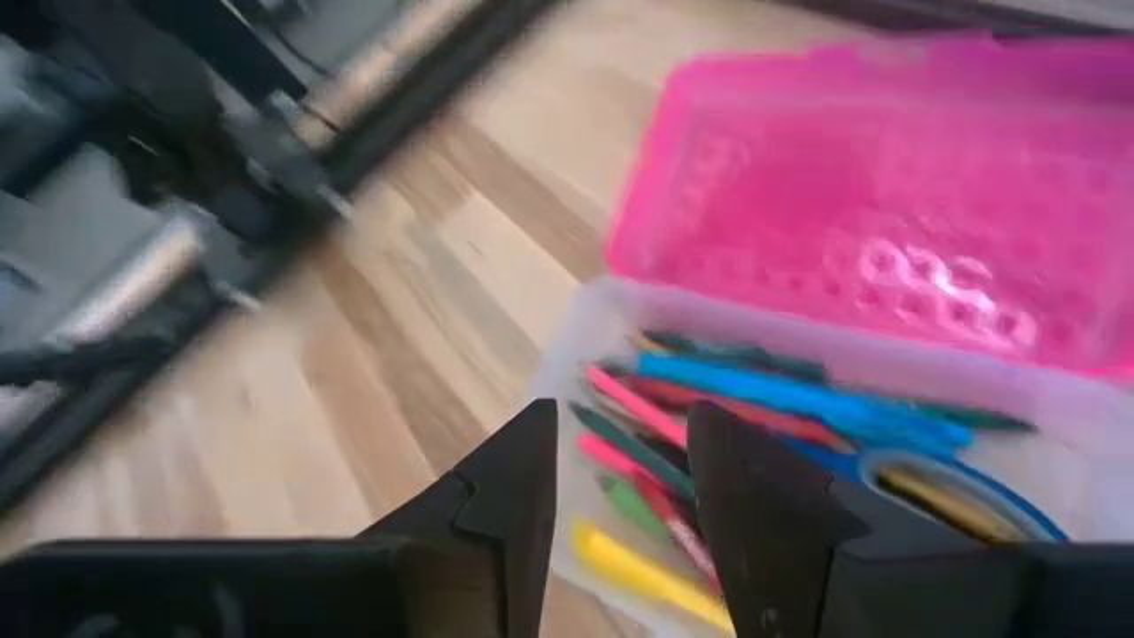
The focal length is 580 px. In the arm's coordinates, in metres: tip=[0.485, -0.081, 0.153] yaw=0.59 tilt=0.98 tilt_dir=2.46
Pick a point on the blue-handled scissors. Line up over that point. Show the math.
Blue-handled scissors: at (959, 488)
Spot straight below the gripper: (749, 559)
Error right in the picture ≈ 0.077 m
Error up in the picture ≈ 0.016 m
Picture right, in the arm's axes = (cos(yaw), sin(yaw)) = (cos(0.59), sin(0.59)) = (0.831, 0.556)
Picture up, in the arm's axes = (-sin(yaw), cos(yaw)) = (-0.556, 0.831)
Move = error right × picture right + error up × picture up = 0.077 × (0.831, 0.556) + 0.016 × (-0.556, 0.831) = (0.055, 0.056) m
New position = tip + move = (0.485, -0.081) + (0.055, 0.056) = (0.540, -0.025) m
Distance to move = √(0.055² + 0.056²) = 0.078 m
Lined up already (within 0.02 m)? 0.078 ≥ 0.02, so no
